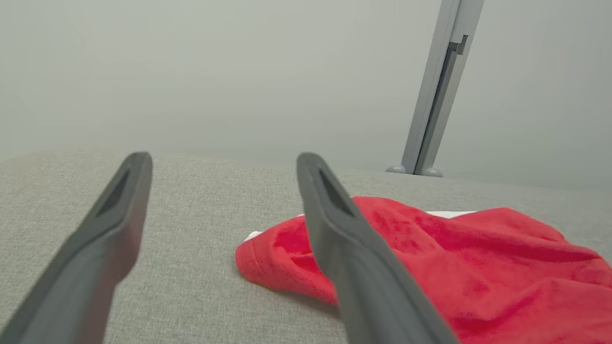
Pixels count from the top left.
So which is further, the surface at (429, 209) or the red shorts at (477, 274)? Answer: It's the surface at (429, 209).
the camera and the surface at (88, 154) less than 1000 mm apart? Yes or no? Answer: yes
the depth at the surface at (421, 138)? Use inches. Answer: I'd say 32.0 in.
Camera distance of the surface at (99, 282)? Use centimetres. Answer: It's roughly 6.3 cm from the lens.
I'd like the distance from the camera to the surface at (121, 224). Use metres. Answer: Maybe 0.071 m.
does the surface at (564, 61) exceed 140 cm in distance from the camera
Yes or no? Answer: no
